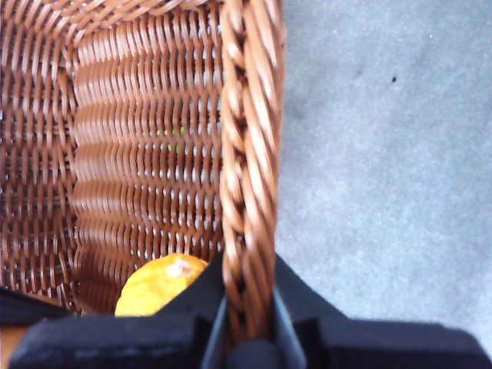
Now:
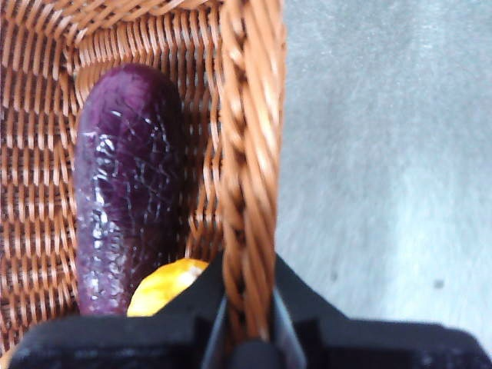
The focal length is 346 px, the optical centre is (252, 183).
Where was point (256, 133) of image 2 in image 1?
moved
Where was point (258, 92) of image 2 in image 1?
moved
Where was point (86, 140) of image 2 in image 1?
moved
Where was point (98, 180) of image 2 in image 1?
moved
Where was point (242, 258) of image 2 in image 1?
moved
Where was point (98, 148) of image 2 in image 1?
moved
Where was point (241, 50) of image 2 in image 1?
moved
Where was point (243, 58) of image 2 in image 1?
moved
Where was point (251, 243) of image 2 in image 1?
moved
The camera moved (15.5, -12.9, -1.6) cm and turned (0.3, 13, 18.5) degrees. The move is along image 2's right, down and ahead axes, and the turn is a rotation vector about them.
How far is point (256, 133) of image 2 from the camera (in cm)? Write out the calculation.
Match in image 1: it moved, so can't triangulate
Estimated depth ≈ 9.0 cm
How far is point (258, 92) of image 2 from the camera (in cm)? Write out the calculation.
Match in image 1: it moved, so can't triangulate
Estimated depth ≈ 8.9 cm
